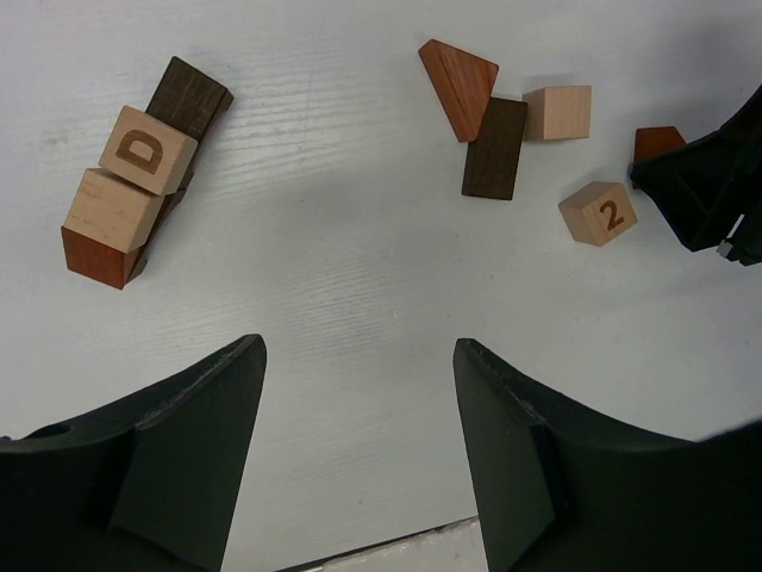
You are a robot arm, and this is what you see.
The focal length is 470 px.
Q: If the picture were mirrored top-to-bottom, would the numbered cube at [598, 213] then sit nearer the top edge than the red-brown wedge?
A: Yes
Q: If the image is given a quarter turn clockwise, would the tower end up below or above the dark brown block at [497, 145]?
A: Above
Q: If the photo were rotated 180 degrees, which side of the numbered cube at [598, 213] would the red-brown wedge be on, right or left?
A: Right
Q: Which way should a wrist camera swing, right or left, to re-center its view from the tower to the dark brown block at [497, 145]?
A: Right
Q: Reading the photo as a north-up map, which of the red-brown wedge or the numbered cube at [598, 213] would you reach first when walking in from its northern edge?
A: The red-brown wedge
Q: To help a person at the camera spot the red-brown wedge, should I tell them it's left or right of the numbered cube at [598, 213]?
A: Left
